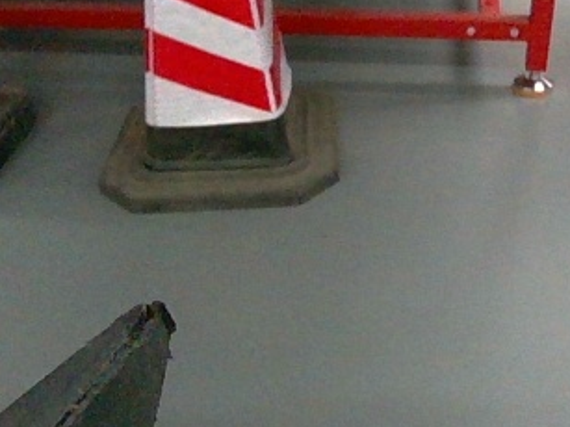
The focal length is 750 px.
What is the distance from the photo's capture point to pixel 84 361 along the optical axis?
0.307 feet

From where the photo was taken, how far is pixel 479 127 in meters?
1.305

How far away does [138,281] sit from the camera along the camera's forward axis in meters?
1.038

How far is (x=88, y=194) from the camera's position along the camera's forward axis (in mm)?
1222

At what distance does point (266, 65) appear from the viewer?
1.122 metres

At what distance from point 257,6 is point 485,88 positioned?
55.3 cm

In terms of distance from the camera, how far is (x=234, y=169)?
1187 mm

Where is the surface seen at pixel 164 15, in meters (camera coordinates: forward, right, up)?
(1.090, -0.172, 0.286)

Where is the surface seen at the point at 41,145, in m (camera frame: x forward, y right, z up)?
(1.359, -0.416, 0.121)

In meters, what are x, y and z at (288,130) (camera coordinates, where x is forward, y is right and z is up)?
(1.211, 0.007, 0.134)

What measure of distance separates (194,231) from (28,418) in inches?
40.87

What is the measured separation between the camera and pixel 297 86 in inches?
55.47

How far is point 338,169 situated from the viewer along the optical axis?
1.203m

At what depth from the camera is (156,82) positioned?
113.7 centimetres
